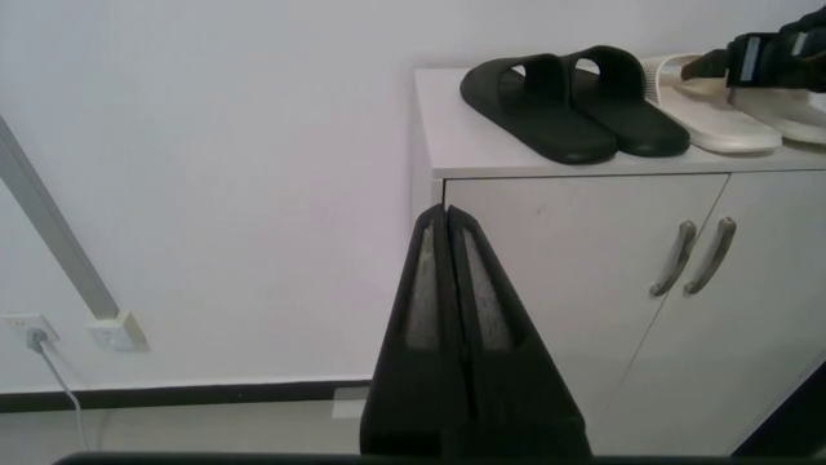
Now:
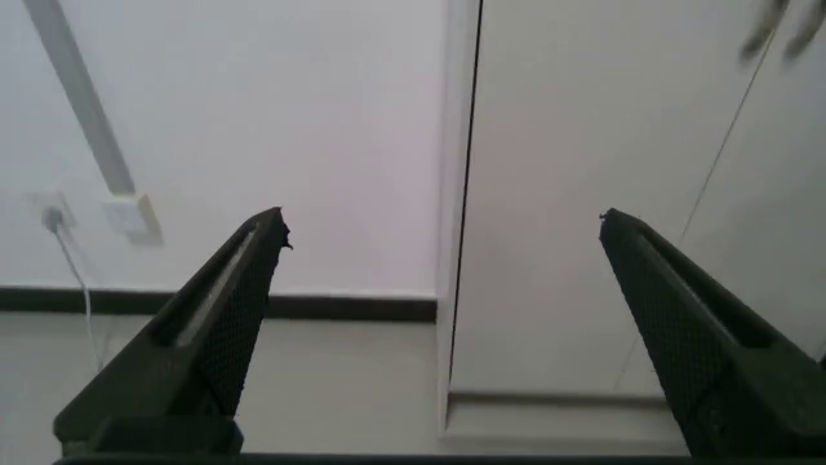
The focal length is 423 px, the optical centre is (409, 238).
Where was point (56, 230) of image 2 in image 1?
[40, 349]
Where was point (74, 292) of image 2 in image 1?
[56, 394]
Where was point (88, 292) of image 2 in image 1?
[71, 393]
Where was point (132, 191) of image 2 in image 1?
[116, 313]
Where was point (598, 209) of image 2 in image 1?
hidden
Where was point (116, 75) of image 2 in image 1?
[95, 224]
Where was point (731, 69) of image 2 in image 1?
[644, 301]
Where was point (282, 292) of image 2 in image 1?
[265, 381]
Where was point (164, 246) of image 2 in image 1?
[150, 352]
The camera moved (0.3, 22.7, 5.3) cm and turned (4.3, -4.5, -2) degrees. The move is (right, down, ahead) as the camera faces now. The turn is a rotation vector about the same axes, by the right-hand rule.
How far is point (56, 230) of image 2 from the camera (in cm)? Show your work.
Same point in image 1: (40, 349)
Lens distortion: small
Without the rotation = (40, 349) rotated by (-4.3, 4.5, 2) degrees = (84, 364)
Shift in y = 364 - 230 = 134 px
Pixels from centre = 364 - 238 = 126 px
Depth = (focal length * move down - pixels from centre * move ahead) / shift = (423 * 22.7 - 126 * 5.3) / 134 = (9602.1 - 667.8) / 134 = 8934.3 / 134 = 66.7 cm
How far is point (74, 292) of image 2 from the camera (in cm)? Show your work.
Same point in image 1: (56, 394)
Lens distortion: small
Without the rotation = (56, 394) rotated by (-4.3, 4.5, 2) degrees = (95, 409)
Shift in y = 409 - 292 = 117 px
Pixels from centre = 409 - 238 = 171 px
Depth = (focal length * move down - pixels from centre * move ahead) / shift = (423 * 22.7 - 171 * 5.3) / 117 = (9602.1 - 906.3) / 117 = 8695.8 / 117 = 74.3 cm
